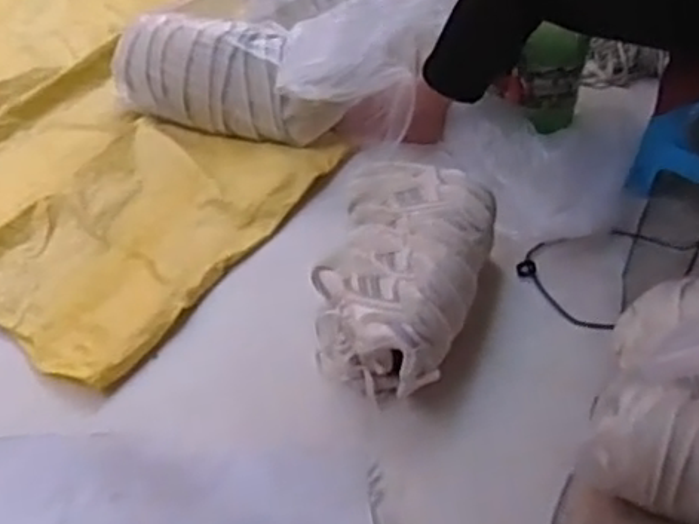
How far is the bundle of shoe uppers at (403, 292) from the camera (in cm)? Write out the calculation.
Opposite edges: (453, 168), (348, 384)
Real size ≈ 31.0 cm
Size in the image = √((453 − 348)² + (384 − 168)²) = 240 px
Focal length ≈ 900 px
Distance = focal length × real size / size in the image = 900 × 31.0 / 240 = 116.2 cm
